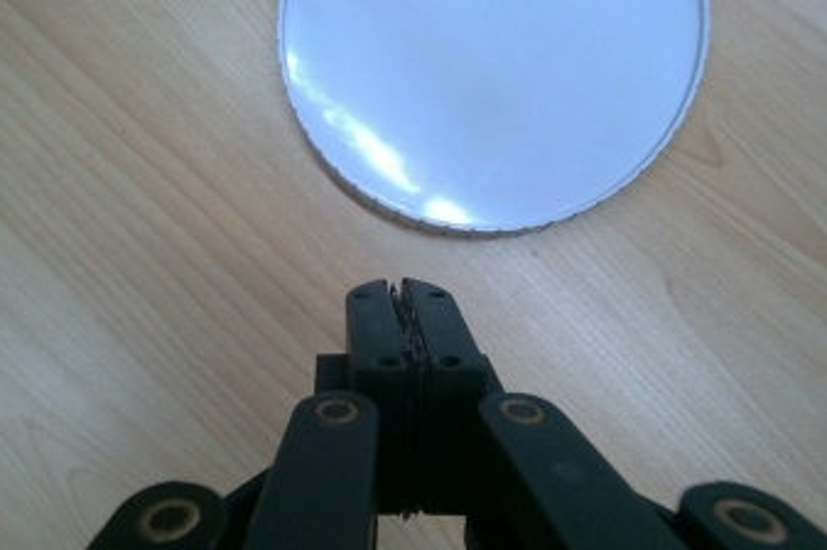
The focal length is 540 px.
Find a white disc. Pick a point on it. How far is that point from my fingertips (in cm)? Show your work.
Where the fingertips would meet: pixel (392, 325), depth ≈ 11.2 cm
White disc: pixel (494, 99), depth ≈ 21.3 cm
Forward = object depth − fingertip depth = 21.3 − 11.2 = 10.1 cm
Right of the fingertips ≈ 4.9 cm
Down from the fingertips ≈ -8.4 cm
Distance = √(forward² + right² + down²) = √(10.1² + 4.9² + (-8.4)²) = 14.0 cm
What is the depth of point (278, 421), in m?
0.226
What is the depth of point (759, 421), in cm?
21.0
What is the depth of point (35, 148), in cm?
23.8
